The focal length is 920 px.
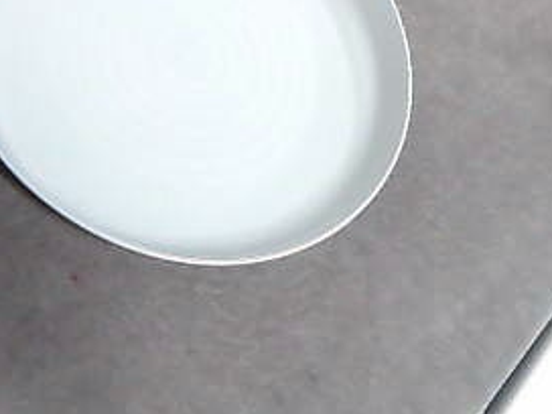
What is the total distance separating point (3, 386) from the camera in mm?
309

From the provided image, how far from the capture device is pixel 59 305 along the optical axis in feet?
1.06

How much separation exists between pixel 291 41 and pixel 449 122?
0.08 meters

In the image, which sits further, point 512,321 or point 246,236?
point 512,321

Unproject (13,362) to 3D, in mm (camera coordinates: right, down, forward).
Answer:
(-88, 52, 313)

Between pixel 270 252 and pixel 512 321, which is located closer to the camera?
pixel 270 252

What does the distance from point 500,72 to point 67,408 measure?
25.1 centimetres

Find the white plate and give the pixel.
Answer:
[175,43]

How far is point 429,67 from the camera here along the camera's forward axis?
1.377ft

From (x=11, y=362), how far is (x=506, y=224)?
21.7cm

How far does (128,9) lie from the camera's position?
367mm

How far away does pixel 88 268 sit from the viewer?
0.33 meters

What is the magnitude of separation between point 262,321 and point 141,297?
0.155ft

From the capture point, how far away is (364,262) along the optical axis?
1.227 ft

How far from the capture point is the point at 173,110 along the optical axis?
36.0 cm

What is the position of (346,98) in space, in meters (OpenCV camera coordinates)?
(0.030, -0.047, 0.392)

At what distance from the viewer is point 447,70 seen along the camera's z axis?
423 mm

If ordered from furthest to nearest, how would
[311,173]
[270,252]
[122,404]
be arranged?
[311,173], [270,252], [122,404]
